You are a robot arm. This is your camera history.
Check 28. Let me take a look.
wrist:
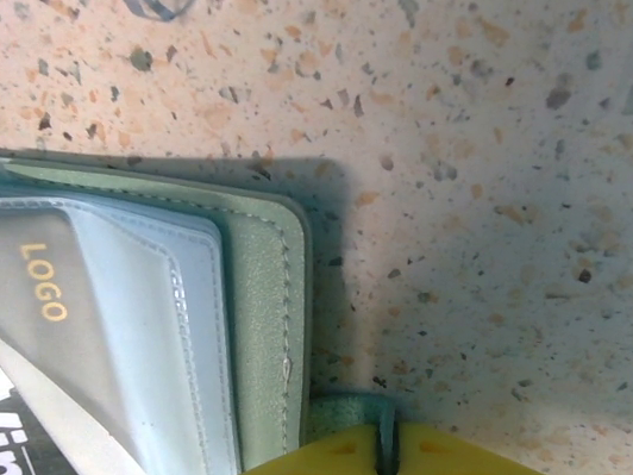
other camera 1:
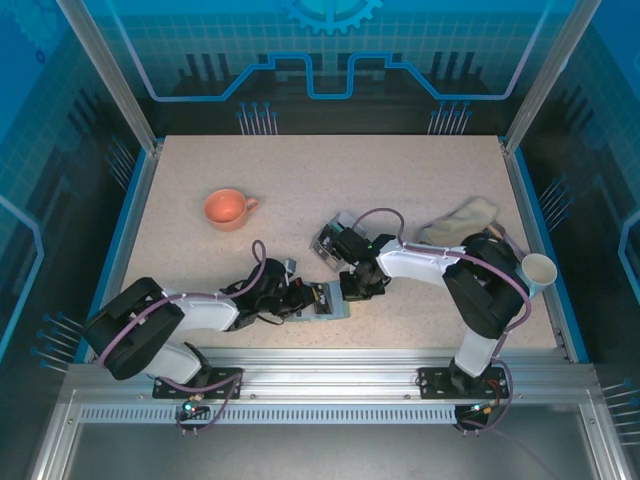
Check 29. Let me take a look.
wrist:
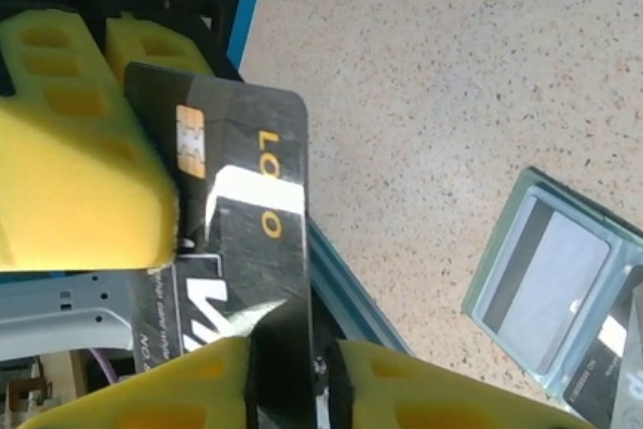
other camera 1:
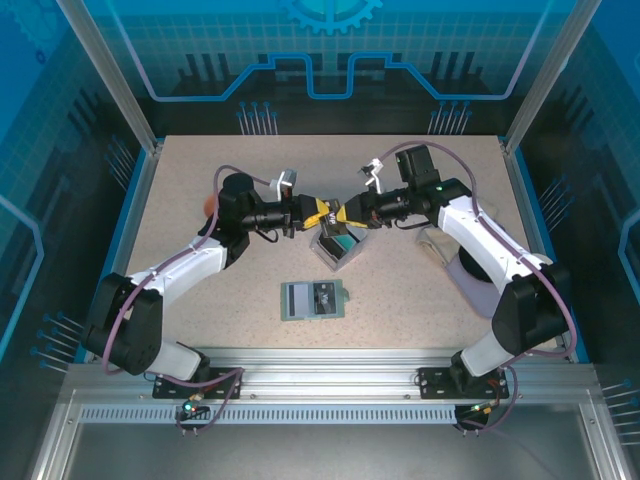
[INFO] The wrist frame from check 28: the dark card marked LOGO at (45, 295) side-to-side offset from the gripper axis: left 6.4 cm
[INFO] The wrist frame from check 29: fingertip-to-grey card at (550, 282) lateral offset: right 14.0 cm
